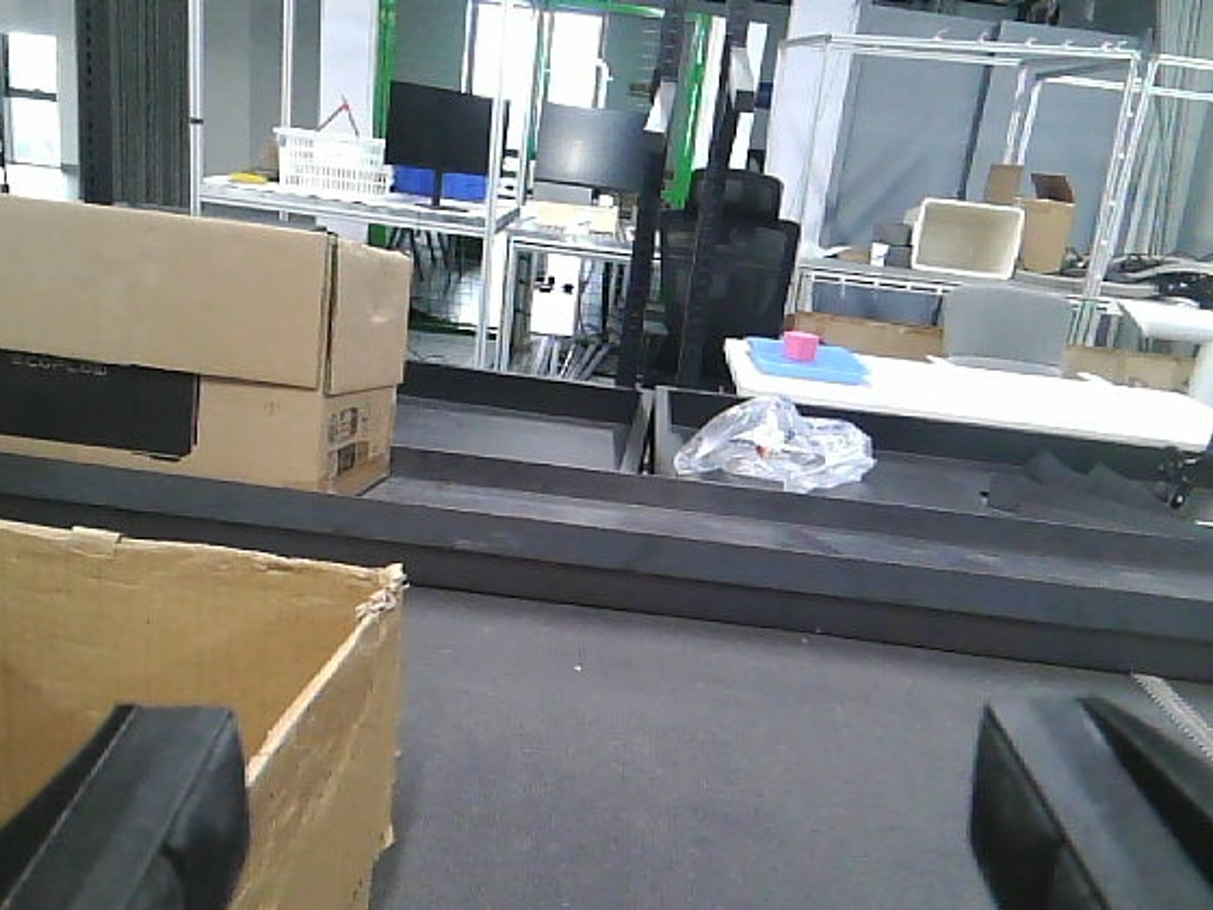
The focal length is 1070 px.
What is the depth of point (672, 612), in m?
0.926
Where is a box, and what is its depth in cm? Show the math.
Position in the image: (92, 334)
Opposite edges: (138, 466), (167, 215)
Size in the image = √((167 - 138)² + (466 - 215)²) = 253 px
True size ≈ 21.7 cm
Distance from the camera = focal length × true size / size in the image = 1070 × 21.7 / 253 = 91.8 cm
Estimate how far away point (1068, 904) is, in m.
0.084
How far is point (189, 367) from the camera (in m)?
0.905
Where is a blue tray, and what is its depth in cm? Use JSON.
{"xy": [837, 367], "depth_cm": 230.7}
